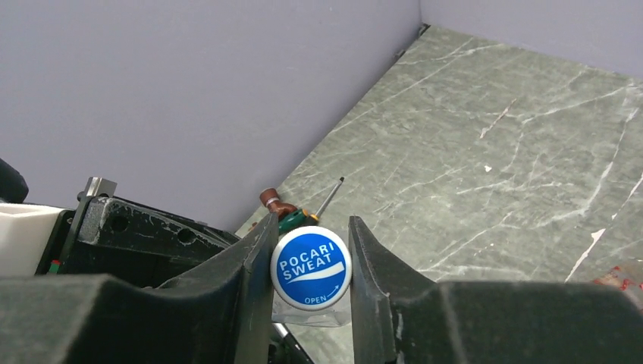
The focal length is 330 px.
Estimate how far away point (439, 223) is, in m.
0.553
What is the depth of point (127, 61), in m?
0.453
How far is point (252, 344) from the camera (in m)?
0.093
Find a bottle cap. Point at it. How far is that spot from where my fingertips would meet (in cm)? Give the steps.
Where the fingertips would meet: pixel (314, 221), depth: about 14.9 cm
Bottle cap: pixel (311, 272), depth: about 11.1 cm
Ahead = object depth - fingertip depth = 11.1 - 14.9 = -3.8 cm
Right of the fingertips: about 0.0 cm
Down from the fingertips: about 1.2 cm
Total distance = sqrt(ahead^2 + right^2 + down^2) = sqrt((-3.8)^2 + 0.0^2 + 1.2^2) = 4.0 cm
